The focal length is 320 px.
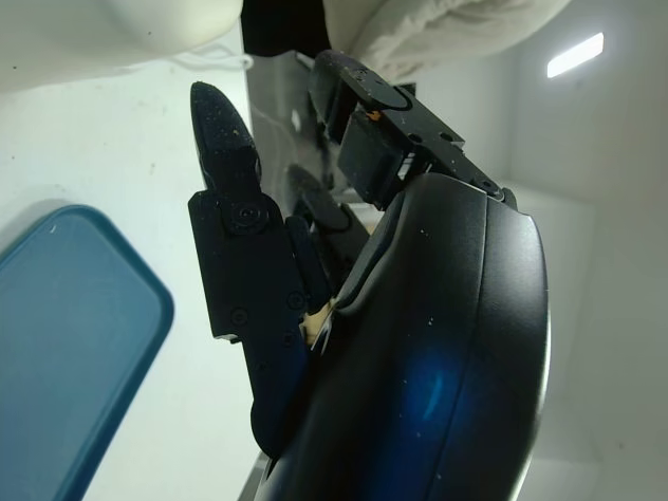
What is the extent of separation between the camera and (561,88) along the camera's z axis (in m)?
3.49

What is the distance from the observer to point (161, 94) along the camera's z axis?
0.32 m

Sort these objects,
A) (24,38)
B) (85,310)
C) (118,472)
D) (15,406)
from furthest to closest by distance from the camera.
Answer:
1. (118,472)
2. (85,310)
3. (15,406)
4. (24,38)

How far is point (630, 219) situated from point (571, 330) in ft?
4.24

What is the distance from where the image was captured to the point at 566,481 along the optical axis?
3359 millimetres

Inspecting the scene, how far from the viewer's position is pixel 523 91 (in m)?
3.88

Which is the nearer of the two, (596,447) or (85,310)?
(85,310)

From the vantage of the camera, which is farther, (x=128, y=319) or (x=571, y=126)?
(x=571, y=126)

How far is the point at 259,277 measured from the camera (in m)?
0.07

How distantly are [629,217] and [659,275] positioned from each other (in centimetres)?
56.6

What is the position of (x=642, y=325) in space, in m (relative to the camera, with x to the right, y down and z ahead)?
(2.794, 0.676, 2.935)

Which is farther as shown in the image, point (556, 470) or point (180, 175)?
point (556, 470)

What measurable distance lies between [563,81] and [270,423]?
4.60 metres

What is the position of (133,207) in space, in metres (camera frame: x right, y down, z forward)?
(-0.190, -0.041, 0.292)

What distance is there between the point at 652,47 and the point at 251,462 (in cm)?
416.1

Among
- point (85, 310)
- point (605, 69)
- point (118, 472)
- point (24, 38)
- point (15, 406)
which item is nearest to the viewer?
point (24, 38)

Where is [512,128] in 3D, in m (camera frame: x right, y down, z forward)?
(2.138, -1.469, 3.880)

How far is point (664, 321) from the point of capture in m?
2.77

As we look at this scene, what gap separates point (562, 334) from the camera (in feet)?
11.92

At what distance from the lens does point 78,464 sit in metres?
0.24

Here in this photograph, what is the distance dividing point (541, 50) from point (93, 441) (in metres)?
4.90

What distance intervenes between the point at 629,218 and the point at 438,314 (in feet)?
13.14

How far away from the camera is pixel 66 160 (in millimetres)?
226
